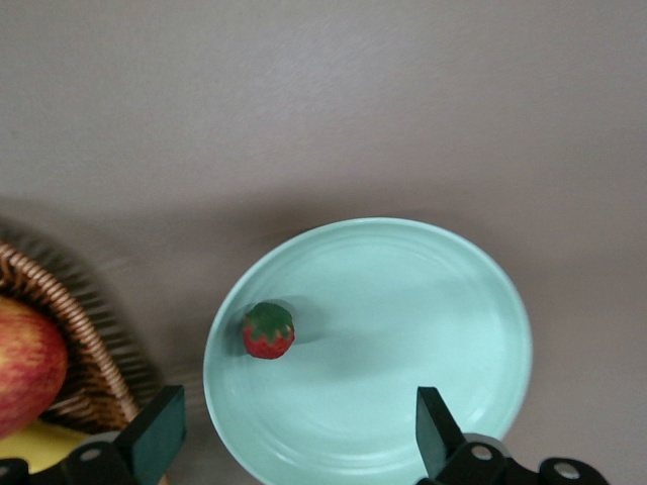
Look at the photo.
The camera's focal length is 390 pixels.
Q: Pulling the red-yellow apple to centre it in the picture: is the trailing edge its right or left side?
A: left
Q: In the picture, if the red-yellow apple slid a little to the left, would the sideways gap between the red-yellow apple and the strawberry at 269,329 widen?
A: yes
